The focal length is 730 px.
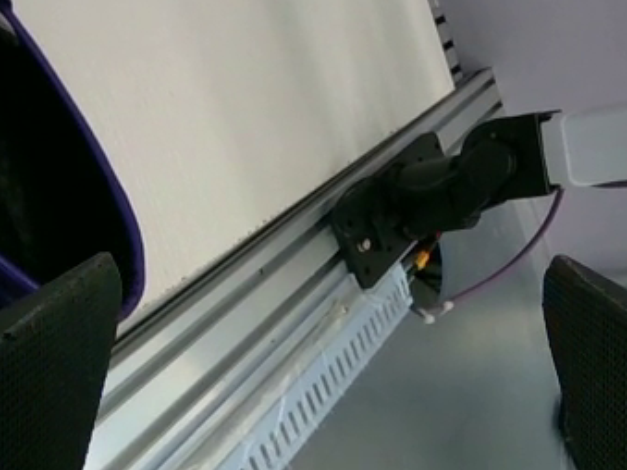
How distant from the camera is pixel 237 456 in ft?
1.457

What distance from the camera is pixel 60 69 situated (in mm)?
375

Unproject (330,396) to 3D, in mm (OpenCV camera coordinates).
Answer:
(12, 114, 523)

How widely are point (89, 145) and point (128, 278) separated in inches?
2.11

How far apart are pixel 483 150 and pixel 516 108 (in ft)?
1.209

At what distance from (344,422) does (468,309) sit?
0.777ft

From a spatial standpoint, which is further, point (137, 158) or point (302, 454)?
point (302, 454)

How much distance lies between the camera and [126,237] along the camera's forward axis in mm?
281

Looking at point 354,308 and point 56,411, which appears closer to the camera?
point 56,411

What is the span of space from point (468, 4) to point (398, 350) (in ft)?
1.457

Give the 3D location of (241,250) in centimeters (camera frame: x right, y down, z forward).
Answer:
(-4.6, 1.0, 47.1)

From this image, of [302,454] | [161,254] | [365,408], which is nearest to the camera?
[161,254]

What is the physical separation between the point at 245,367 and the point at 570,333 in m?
0.348

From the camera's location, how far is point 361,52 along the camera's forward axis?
0.623 m

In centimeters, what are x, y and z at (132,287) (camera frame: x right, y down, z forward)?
(-6.8, 1.9, 27.7)

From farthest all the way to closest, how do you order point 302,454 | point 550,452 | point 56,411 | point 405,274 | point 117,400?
point 550,452, point 405,274, point 302,454, point 117,400, point 56,411

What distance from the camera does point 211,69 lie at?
467 millimetres

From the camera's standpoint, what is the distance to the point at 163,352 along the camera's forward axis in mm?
409

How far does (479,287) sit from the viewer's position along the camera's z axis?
29.01 inches

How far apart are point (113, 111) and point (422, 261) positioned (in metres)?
0.342

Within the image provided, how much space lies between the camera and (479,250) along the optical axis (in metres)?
0.761

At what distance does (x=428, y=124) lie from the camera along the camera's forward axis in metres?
0.703

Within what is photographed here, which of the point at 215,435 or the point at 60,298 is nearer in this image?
the point at 60,298
